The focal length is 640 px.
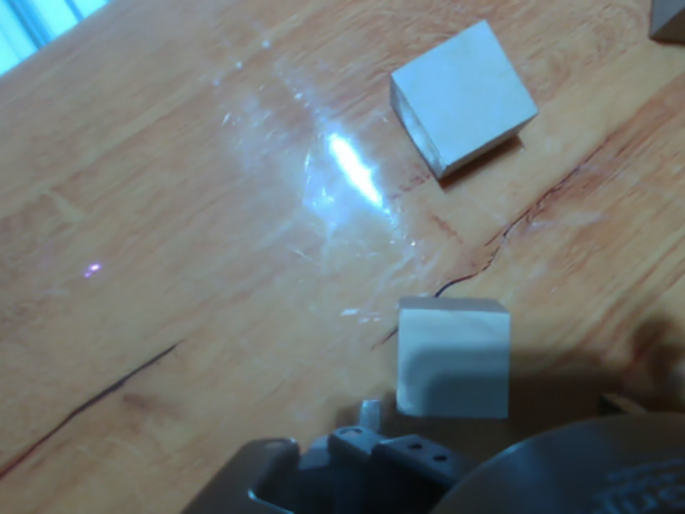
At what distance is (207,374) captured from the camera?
0.341 metres

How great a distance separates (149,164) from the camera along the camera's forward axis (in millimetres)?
344

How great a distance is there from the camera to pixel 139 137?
1.130 feet

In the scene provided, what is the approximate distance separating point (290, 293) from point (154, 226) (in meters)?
0.079

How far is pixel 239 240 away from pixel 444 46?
0.142 meters

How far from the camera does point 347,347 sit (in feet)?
1.104

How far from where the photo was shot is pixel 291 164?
34.0 centimetres

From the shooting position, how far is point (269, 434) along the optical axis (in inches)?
13.33

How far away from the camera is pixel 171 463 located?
1.121 ft

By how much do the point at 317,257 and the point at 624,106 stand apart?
0.584 ft

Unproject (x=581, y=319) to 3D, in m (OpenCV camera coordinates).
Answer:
(0.124, 0.032, 0.330)

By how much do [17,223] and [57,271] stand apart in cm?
3.3

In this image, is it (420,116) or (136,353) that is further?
(136,353)

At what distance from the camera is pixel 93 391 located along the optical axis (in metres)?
0.344

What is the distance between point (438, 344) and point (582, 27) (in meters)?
0.184

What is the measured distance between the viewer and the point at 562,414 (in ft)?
1.084

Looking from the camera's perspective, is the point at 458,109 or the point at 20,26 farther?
the point at 20,26

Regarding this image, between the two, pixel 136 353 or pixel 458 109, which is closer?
pixel 458 109

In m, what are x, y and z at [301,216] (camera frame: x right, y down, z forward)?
(-0.021, -0.021, 0.339)

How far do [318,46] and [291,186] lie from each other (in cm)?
7.4

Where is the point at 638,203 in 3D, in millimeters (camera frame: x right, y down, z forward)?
(154, -28, 328)
